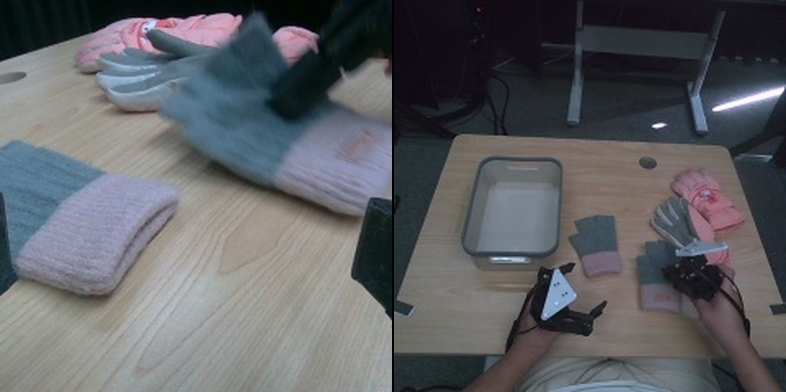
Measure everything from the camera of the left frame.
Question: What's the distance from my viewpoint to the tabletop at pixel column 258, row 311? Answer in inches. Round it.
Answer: It's about 6in away.

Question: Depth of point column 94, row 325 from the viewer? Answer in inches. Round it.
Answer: I'd estimate 6in.

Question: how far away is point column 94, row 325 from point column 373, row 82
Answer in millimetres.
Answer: About 349mm.

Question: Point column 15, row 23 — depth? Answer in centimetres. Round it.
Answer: About 142cm from the camera.

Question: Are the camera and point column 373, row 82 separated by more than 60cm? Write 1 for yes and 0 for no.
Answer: 0

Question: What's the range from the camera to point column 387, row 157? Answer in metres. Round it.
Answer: I'd estimate 0.21m.

